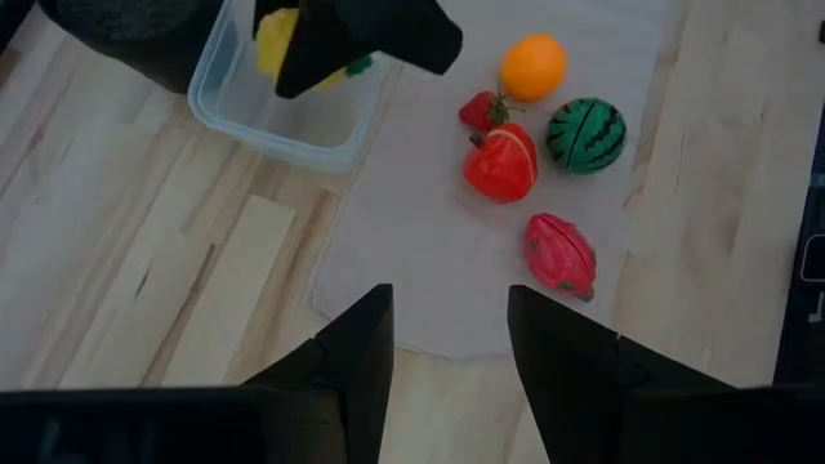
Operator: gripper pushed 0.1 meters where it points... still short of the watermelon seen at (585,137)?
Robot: yep
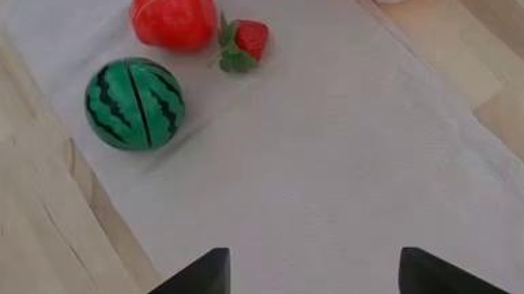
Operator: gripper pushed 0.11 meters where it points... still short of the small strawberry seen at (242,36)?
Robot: yep
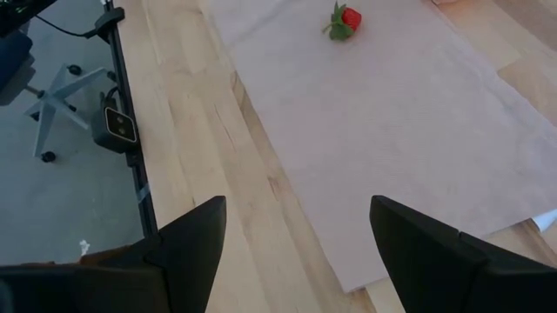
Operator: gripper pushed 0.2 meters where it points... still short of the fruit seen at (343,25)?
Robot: yep
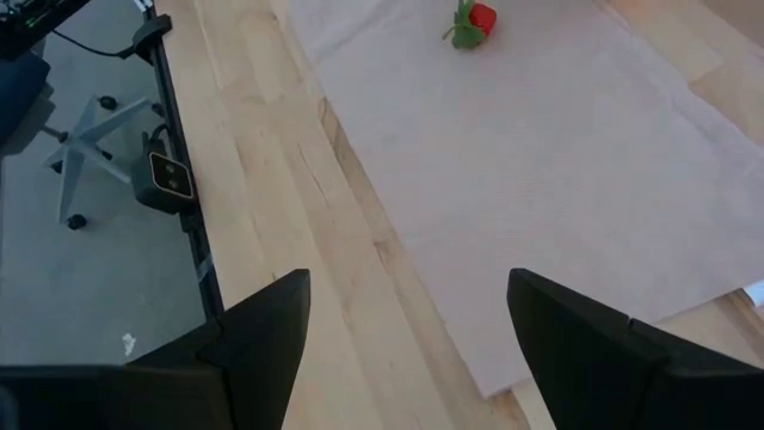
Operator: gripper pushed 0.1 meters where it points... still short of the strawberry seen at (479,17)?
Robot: yep
